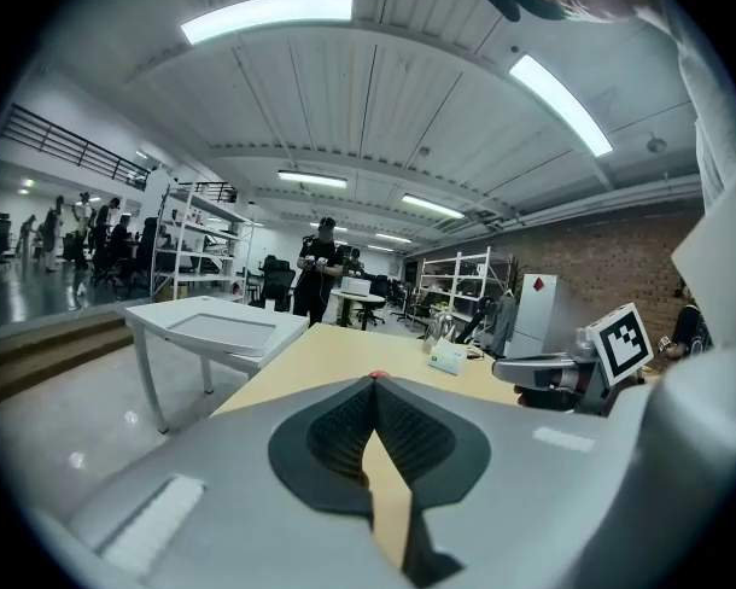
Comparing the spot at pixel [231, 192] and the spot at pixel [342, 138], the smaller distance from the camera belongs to the spot at pixel [342, 138].
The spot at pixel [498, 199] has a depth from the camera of 2.6 m.
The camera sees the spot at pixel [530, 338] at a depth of 1.9 m.
